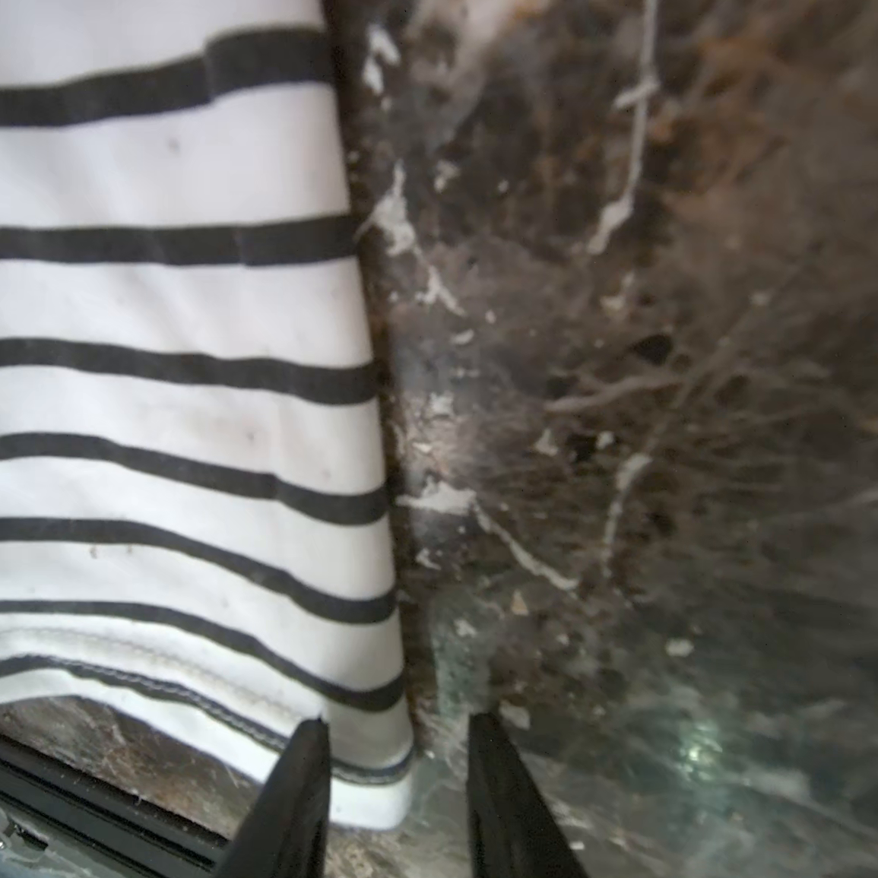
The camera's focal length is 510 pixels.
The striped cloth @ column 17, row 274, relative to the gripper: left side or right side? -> left
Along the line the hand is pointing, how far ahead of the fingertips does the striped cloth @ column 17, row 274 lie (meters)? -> about 0.023 m
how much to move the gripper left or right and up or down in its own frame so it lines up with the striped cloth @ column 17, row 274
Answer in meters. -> 0.063 m left; 0.075 m up
